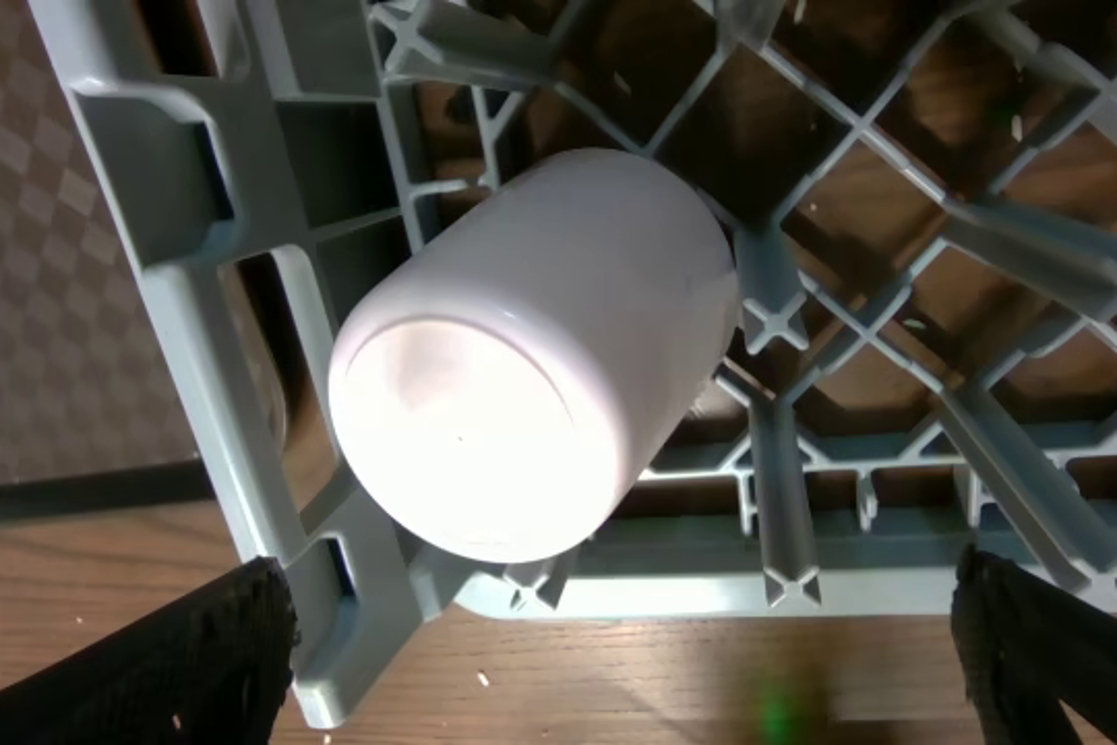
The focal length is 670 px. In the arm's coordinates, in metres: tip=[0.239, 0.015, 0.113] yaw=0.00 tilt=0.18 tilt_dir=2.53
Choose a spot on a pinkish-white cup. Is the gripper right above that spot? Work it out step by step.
Pinkish-white cup: at (522, 352)
Spot straight below the gripper: (626, 531)
Error right in the image ≈ -0.015 m
Error up in the image ≈ 0.033 m
Image right, in the arm's axes = (cos(yaw), sin(yaw)) = (cos(0.00), sin(0.00)) = (1.000, 0.000)
Image up, in the arm's axes = (-sin(yaw), cos(yaw)) = (0.000, 1.000)
Move = error right · image right + error up · image up = -0.015 · (1.000, 0.000) + 0.033 · (0.000, 1.000) = (-0.015, 0.033) m
Target = tip + move = (0.239, 0.015) + (-0.015, 0.033) = (0.224, 0.048) m
Length of the move = √((-0.015)² + 0.033²) = 0.036 m
Lined up (within 0.02 m)? 0.036 ≥ 0.02, so no
